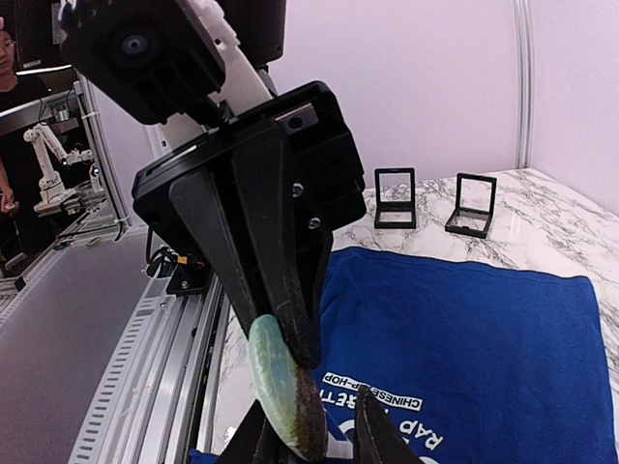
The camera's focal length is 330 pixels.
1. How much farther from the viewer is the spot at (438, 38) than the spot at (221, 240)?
approximately 49.0 centimetres
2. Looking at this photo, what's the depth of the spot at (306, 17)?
approximately 56.2 centimetres
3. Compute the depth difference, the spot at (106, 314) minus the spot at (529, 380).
approximately 20.2 centimetres
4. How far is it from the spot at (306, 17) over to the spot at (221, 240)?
approximately 62.4 centimetres
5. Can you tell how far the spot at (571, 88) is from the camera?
approximately 50.3 centimetres
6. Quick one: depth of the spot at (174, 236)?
approximately 14.3 centimetres
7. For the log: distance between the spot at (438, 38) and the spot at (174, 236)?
approximately 70.5 centimetres
